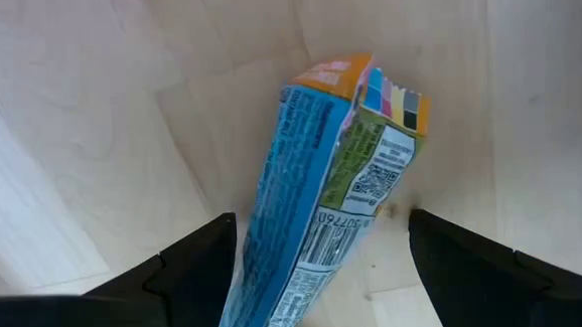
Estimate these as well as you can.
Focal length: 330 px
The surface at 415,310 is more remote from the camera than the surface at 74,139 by 22mm.
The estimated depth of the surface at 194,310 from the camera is 72mm.
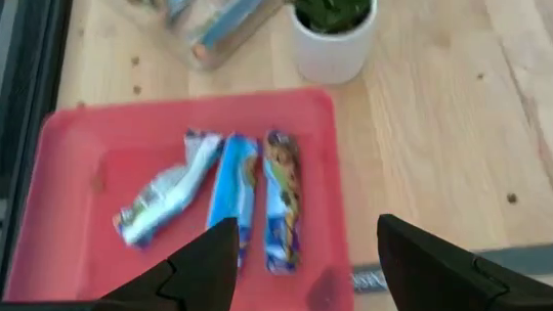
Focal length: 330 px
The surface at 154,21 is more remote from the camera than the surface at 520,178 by 110mm.
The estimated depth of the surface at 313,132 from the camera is 328mm.
